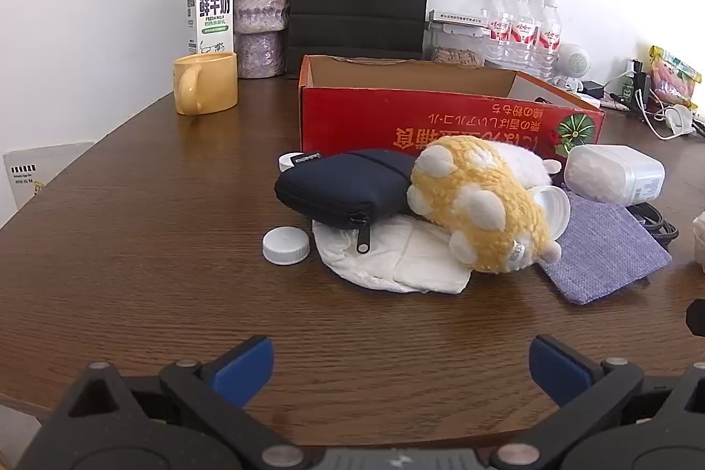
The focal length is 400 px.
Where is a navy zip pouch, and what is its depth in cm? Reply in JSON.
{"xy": [339, 189], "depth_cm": 22.8}
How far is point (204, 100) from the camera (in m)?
0.474
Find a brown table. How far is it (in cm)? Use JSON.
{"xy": [161, 230], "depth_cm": 25.5}
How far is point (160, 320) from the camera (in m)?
0.185
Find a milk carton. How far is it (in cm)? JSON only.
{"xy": [209, 8], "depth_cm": 55.7}
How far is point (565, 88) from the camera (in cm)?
81.9
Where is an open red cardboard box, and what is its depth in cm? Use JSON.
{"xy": [404, 116], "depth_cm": 35.7}
